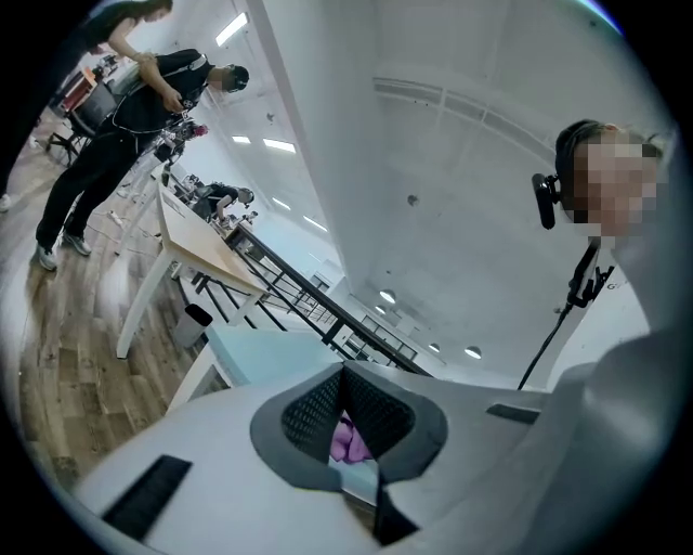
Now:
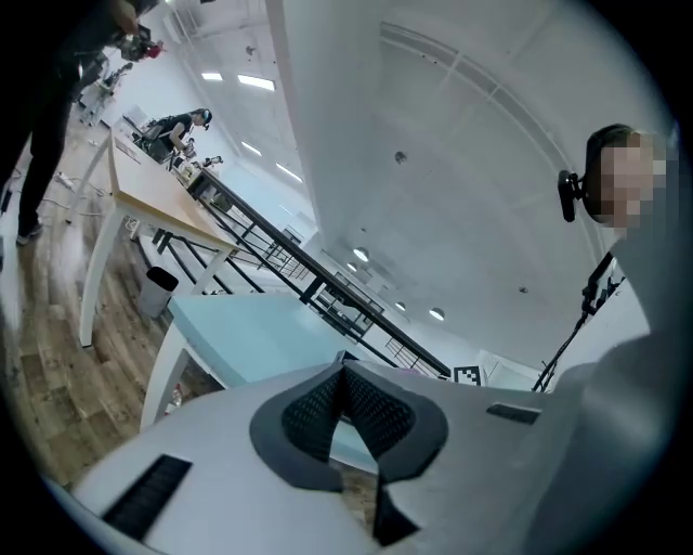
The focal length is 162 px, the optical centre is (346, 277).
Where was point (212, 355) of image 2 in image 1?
[234, 369]
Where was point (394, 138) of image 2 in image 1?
[404, 182]
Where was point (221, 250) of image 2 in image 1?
[253, 294]
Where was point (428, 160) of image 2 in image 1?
[440, 198]
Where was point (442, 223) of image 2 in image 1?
[464, 257]
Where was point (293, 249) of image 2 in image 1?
[316, 294]
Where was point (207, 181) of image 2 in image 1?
[242, 234]
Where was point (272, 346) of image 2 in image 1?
[285, 373]
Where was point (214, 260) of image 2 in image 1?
[246, 303]
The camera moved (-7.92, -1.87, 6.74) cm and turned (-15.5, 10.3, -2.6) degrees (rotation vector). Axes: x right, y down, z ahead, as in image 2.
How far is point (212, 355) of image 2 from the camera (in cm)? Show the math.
Match in image 1: (234, 369)
Lens distortion: too large to triangulate
Depth ≈ 21.1 cm
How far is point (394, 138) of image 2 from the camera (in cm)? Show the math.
Match in image 1: (404, 182)
Lens distortion: too large to triangulate
Depth ≈ 227.9 cm
